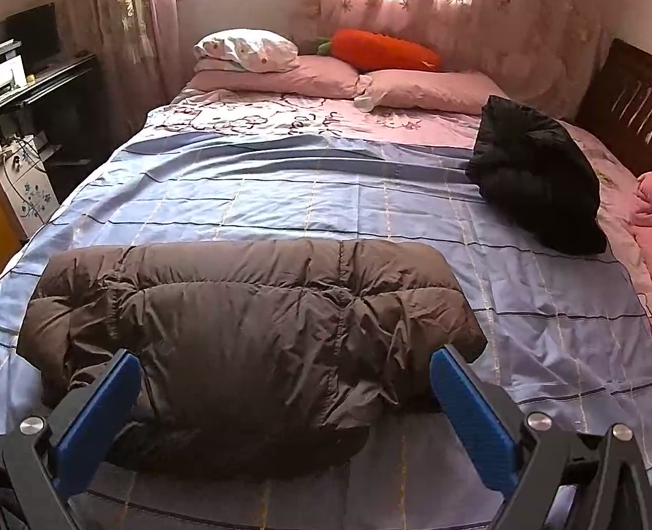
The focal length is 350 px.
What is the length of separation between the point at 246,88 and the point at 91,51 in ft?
4.051

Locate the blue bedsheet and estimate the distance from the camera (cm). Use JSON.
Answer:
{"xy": [294, 200], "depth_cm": 78.9}

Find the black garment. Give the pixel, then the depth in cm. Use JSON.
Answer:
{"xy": [536, 178], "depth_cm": 70.7}

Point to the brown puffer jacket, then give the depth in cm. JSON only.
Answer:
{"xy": [249, 330], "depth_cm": 37.3}

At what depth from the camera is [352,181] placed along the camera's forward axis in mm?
878

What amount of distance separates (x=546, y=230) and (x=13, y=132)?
2.328 metres

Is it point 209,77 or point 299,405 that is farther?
point 209,77

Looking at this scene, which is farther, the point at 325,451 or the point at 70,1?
the point at 70,1

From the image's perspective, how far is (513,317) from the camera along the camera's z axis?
1.874 ft

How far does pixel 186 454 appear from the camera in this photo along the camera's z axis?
0.306 metres

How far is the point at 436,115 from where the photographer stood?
1.279m

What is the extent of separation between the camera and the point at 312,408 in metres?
0.339

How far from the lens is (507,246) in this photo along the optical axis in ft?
2.376

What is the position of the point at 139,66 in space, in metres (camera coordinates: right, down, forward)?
(-1.009, -1.109, 1.475)

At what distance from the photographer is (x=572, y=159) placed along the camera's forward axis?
2.146 ft

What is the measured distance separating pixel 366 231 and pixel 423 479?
0.495m

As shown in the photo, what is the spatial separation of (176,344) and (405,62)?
1.624 m

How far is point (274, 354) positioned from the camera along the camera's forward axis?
1.181ft

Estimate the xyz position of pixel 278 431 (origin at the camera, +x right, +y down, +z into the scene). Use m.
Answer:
(-0.045, 0.173, 0.326)

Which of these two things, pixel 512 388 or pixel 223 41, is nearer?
pixel 512 388
